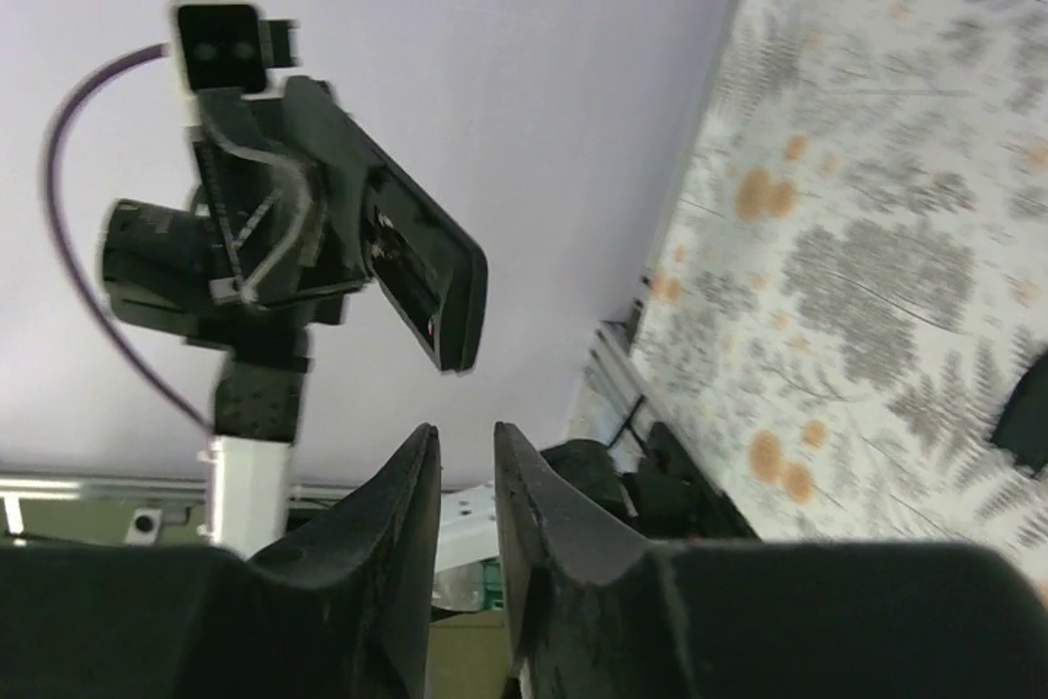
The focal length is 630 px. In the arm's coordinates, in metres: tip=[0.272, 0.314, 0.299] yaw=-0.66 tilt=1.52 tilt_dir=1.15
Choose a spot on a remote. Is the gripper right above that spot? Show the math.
Remote: at (430, 291)
Where the gripper would land: right of the image
Error right in the image ≈ 0.004 m
Error up in the image ≈ 0.036 m
Image right, in the arm's axes = (cos(yaw), sin(yaw)) = (cos(-0.66), sin(-0.66)) = (0.790, -0.613)
Image up, in the arm's axes = (-sin(yaw), cos(yaw)) = (0.613, 0.790)
Move = error right * image right + error up * image up = 0.004 * (0.790, -0.613) + 0.036 * (0.613, 0.790) = (0.025, 0.026) m
Goal = tip + move = (0.272, 0.314) + (0.025, 0.026) = (0.297, 0.340) m
Distance to move = sqrt(0.025^2 + 0.026^2) = 0.036 m
Lined up (within 0.02 m)? 0.036 >= 0.02, so no
